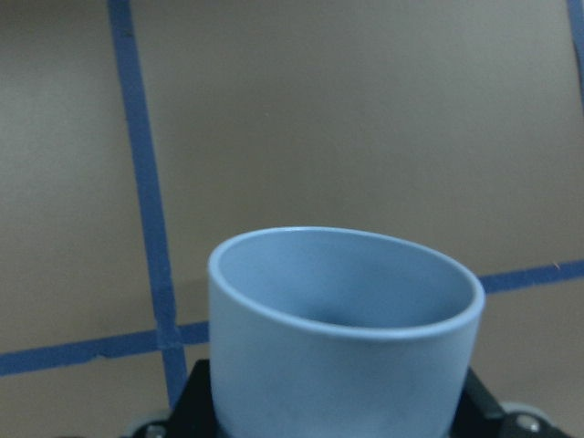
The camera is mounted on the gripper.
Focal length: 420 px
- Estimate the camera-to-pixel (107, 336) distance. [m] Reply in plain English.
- Its depth is about 0.198 meters.
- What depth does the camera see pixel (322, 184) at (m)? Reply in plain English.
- Depth: 0.214 meters.
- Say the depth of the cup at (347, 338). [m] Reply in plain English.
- It's 0.104 meters away.
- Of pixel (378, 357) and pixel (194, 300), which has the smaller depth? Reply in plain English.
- Pixel (378, 357), it seems.
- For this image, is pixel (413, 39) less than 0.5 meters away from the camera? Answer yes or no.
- Yes
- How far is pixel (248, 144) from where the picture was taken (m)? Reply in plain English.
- Around 0.210 meters.
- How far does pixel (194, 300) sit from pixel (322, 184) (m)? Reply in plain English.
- approx 0.085 meters
